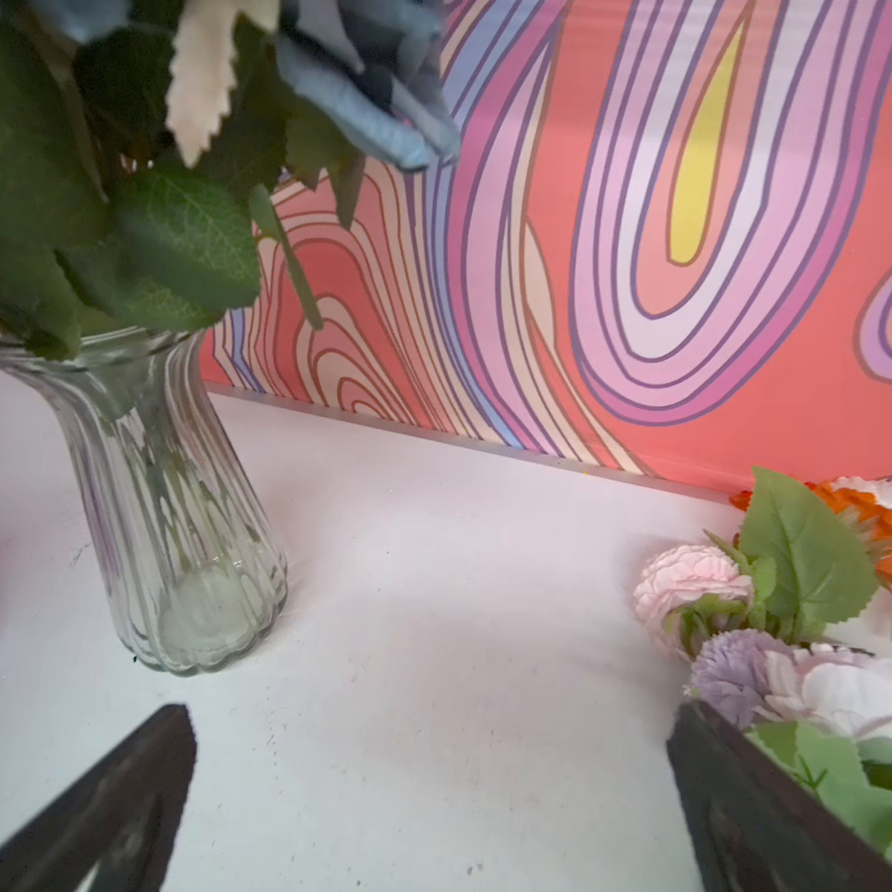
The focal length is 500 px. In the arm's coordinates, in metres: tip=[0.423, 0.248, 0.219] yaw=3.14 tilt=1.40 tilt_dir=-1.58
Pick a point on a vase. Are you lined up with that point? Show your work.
Vase: at (186, 546)
Spot straight below the gripper: below the picture
Gap right in the picture ~ -0.126 m
Gap up in the picture ~ 0.133 m
Picture right, in the arm's axes = (cos(yaw), sin(yaw)) = (cos(3.14), sin(3.14)) = (-1.000, 0.002)
Picture up, in the arm's axes = (-sin(yaw), cos(yaw)) = (-0.002, -1.000)
Move = gap right * picture right + gap up * picture up = -0.126 * (-1.000, 0.002) + 0.133 * (-0.002, -1.000) = (0.126, -0.133) m
Goal = tip + move = (0.423, 0.248) + (0.126, -0.133) = (0.549, 0.115) m
Distance to move = sqrt(0.126**2 + (-0.133)**2) = 0.183 m
Lined up (within 0.02 m)? 0.183 >= 0.02, so no
